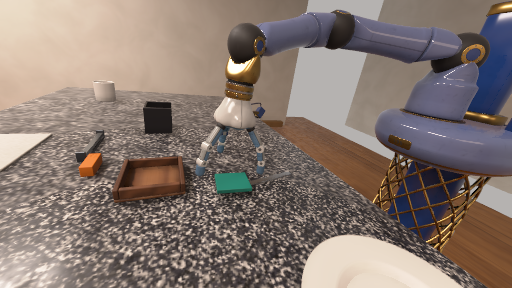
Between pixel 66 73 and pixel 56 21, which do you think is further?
pixel 66 73

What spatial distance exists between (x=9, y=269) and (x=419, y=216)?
43.89 inches

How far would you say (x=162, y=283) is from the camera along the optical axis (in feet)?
0.844

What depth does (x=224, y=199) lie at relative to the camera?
0.428 metres

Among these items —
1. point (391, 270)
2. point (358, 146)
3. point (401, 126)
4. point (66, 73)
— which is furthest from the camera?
point (358, 146)

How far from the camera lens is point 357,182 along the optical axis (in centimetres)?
210.7

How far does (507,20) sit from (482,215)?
214.9 cm

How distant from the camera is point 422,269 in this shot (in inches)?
12.18

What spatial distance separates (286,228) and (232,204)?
12.1 cm

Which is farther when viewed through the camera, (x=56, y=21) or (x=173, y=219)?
(x=56, y=21)

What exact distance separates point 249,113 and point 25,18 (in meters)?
3.160

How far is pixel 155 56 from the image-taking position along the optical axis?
2.595m

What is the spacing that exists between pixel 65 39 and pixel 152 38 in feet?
2.941

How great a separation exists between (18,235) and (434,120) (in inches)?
35.01

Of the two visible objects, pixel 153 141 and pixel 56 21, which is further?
pixel 56 21

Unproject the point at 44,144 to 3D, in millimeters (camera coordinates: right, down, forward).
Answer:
(-588, 1, 543)

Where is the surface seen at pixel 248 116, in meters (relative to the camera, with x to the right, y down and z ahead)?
(-0.015, -0.056, 0.397)

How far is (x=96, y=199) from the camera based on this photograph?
0.379m

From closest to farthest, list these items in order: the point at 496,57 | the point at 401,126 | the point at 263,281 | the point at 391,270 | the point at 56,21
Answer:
the point at 263,281, the point at 391,270, the point at 401,126, the point at 496,57, the point at 56,21

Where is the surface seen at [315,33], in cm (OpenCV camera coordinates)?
(14.6, -27.1, 47.9)

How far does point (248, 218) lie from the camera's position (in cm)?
38.5

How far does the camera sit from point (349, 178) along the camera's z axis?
216.7 cm

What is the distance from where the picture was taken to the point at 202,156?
38.5cm
